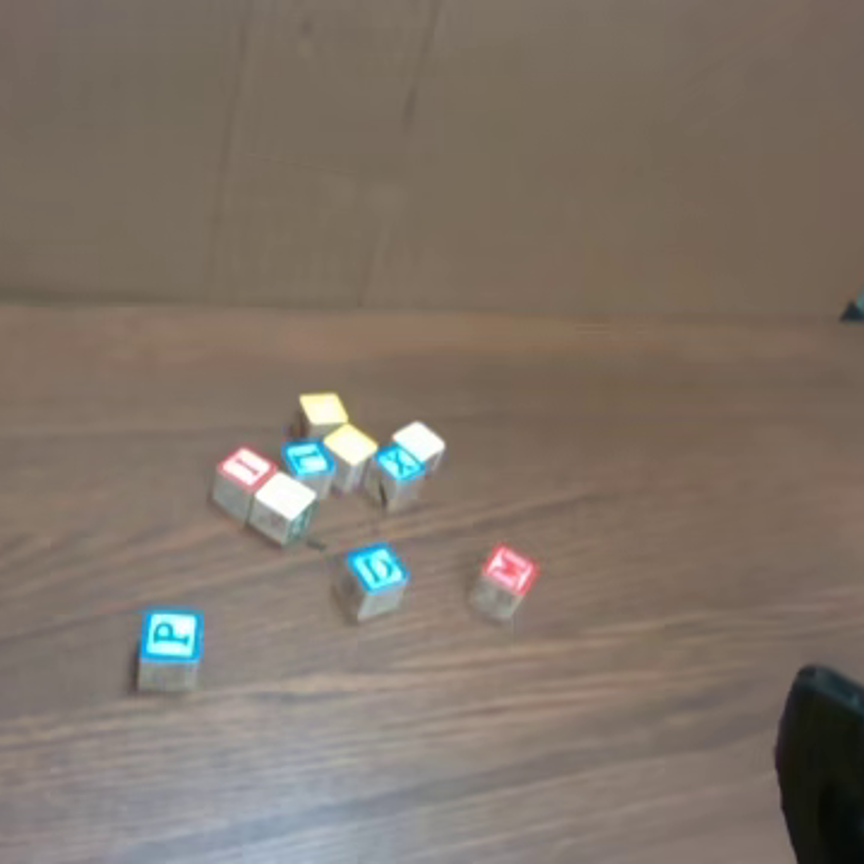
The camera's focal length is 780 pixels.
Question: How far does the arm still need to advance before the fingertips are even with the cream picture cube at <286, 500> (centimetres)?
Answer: 35.7 centimetres

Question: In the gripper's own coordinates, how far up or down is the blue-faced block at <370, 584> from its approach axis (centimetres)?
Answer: 21.0 centimetres down

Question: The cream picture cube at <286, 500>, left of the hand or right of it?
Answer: Left

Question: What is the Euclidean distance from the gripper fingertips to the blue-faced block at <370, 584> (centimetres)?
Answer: 37.0 centimetres

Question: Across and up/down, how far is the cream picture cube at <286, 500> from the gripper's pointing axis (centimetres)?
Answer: 4.7 centimetres to the left and 18.4 centimetres down

